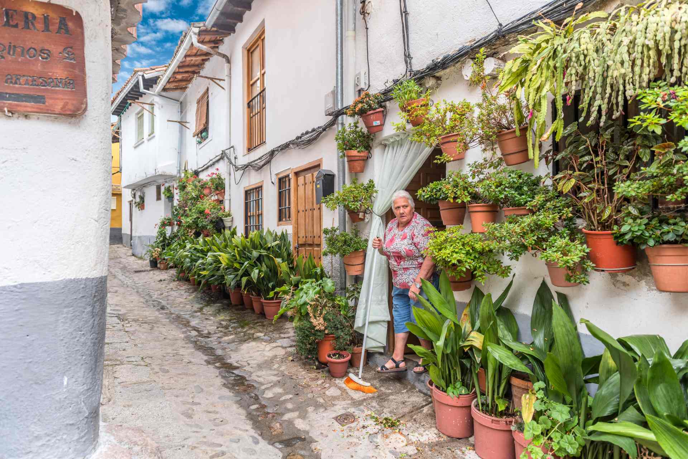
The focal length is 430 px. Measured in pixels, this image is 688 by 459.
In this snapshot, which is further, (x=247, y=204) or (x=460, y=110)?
(x=247, y=204)

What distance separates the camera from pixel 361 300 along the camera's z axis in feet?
14.9

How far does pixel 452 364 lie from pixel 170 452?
2023 mm

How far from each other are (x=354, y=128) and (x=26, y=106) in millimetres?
3496

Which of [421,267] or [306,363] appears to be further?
[306,363]

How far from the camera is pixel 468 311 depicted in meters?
3.21

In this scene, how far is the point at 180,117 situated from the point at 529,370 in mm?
12845

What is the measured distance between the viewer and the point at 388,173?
14.5 ft

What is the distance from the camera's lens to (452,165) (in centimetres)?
377

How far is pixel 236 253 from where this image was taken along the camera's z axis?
6.57 meters

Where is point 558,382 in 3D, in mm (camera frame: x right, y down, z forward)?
(1164, 832, 2326)

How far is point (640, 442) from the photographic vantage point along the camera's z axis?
1.95 metres

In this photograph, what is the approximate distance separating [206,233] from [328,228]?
505 centimetres

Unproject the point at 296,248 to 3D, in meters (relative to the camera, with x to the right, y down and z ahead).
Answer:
(-0.71, 0.28, 6.50)

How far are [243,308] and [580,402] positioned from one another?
18.2 feet

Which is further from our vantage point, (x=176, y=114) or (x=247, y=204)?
(x=176, y=114)

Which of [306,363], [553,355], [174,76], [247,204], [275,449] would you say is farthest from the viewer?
[174,76]

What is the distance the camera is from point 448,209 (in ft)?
11.4

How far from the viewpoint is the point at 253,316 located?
255 inches

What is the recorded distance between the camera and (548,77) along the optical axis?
228 centimetres

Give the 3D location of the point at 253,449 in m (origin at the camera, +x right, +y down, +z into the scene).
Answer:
(-0.62, 1.53, 2.97)

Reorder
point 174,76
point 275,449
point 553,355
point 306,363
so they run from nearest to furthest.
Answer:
point 553,355 < point 275,449 < point 306,363 < point 174,76

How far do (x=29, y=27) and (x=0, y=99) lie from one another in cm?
31
